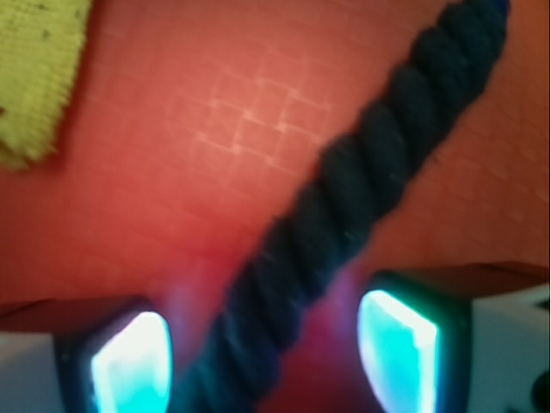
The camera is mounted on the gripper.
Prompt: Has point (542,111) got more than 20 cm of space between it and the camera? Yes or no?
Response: No.

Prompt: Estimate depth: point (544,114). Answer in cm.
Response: 7.8 cm.

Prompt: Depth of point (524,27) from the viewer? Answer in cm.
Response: 7.8 cm.

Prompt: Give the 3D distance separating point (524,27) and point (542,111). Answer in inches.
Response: 1.1 in.

